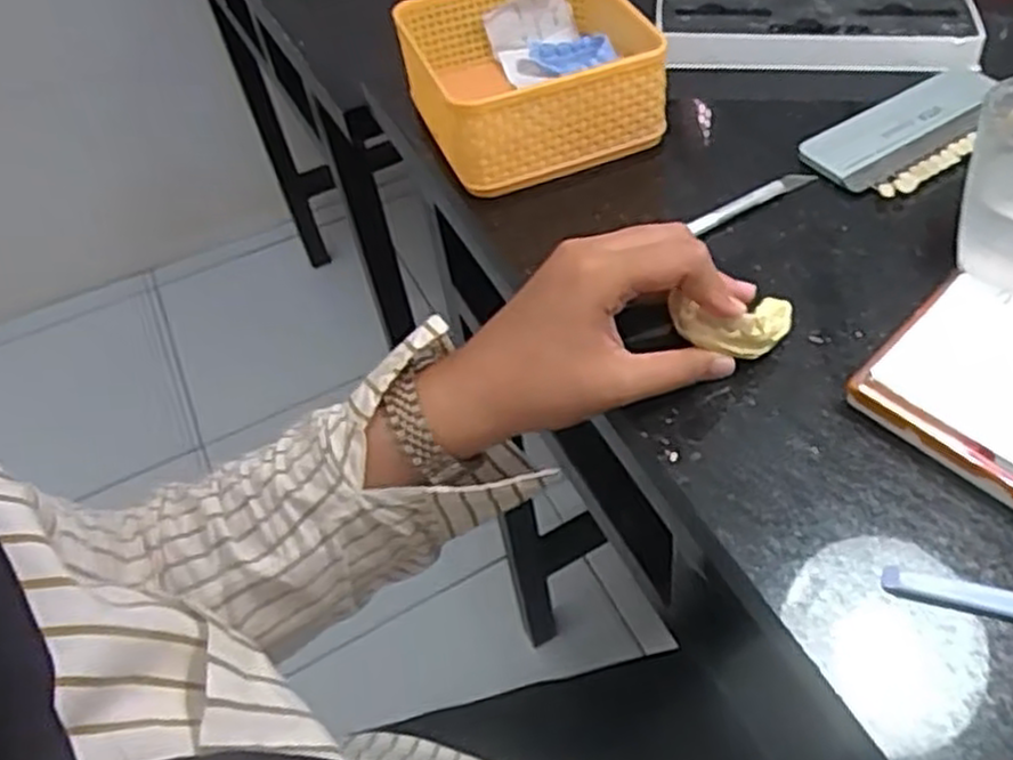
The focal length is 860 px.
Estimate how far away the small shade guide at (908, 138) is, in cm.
51.4
